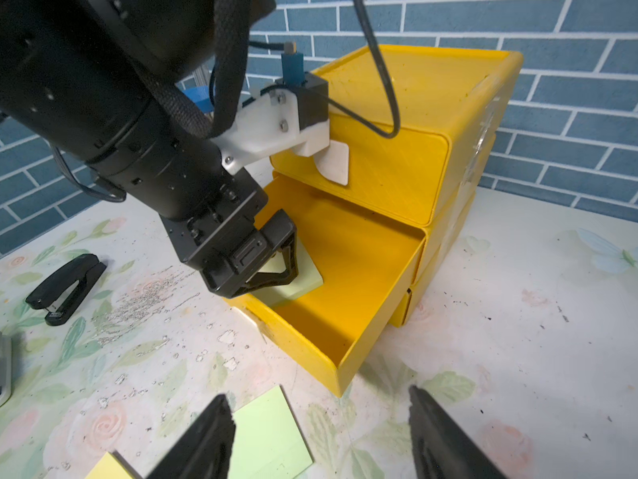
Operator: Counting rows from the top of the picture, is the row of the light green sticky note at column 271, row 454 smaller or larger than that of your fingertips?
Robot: Larger
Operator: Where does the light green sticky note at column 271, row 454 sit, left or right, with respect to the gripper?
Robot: Left
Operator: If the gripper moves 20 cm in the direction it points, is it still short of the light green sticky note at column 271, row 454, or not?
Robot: No
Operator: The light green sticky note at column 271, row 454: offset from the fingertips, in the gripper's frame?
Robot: Left by 4.6 cm; down by 18.9 cm; forward by 8.5 cm
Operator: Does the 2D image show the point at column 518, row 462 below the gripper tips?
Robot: Yes
